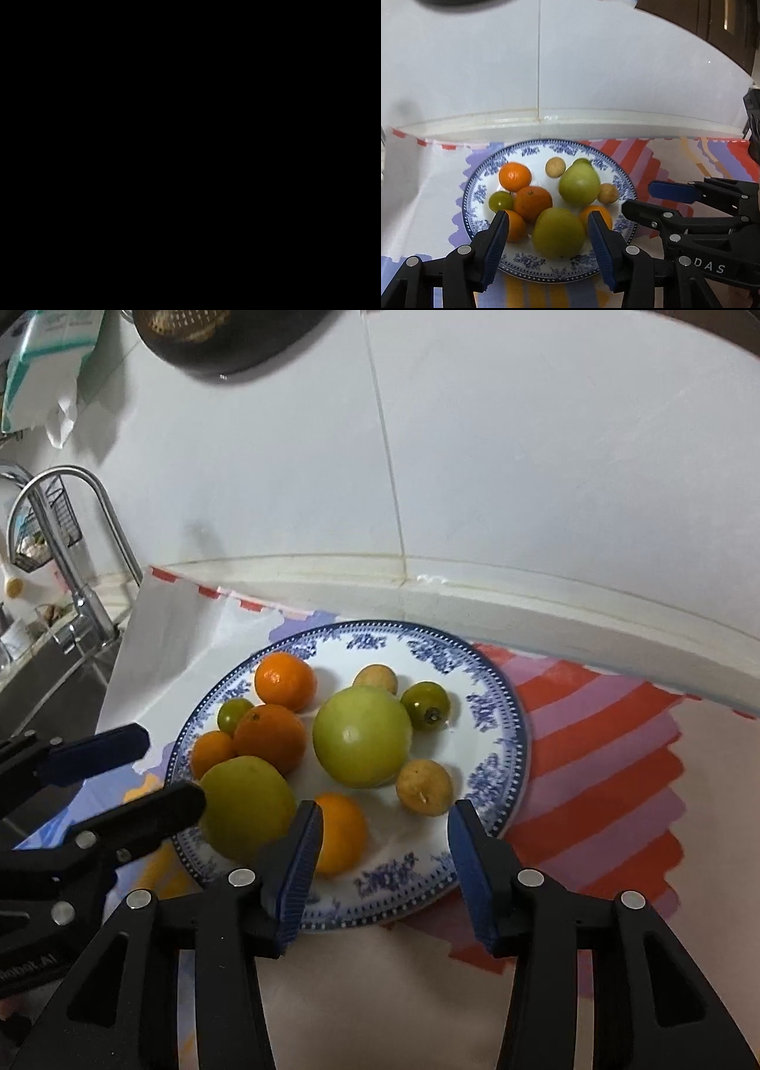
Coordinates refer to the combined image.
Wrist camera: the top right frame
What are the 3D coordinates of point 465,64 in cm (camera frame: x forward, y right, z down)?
(21.2, -14.4, -13.1)

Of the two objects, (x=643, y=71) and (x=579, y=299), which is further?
(x=643, y=71)

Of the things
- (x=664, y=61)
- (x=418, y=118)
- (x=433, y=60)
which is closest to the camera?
(x=433, y=60)

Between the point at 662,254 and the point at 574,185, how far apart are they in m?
0.14

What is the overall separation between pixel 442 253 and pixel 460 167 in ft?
0.46

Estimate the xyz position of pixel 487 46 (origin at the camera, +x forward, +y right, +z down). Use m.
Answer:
(0.207, -0.108, -0.151)

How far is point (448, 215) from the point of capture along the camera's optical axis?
18.2 cm

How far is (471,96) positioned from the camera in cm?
24.4

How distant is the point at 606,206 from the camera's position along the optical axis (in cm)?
22.0

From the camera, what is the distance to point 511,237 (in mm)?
160

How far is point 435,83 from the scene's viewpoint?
21.2cm

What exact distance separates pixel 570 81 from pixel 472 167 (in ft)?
0.65

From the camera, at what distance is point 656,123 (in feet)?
1.12

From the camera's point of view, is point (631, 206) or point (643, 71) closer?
point (631, 206)

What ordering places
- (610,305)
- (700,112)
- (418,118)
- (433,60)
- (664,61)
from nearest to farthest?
(610,305), (433,60), (418,118), (664,61), (700,112)

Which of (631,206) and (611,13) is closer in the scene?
(631,206)

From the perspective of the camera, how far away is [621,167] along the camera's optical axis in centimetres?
26.5

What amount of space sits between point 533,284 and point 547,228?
0.06 meters

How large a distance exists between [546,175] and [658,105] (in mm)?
253

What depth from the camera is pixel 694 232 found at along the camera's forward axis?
0.09 m

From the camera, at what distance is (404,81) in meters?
0.19

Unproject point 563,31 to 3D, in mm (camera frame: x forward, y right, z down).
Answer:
(219, -5, -171)

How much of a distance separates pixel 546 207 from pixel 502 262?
0.235 ft
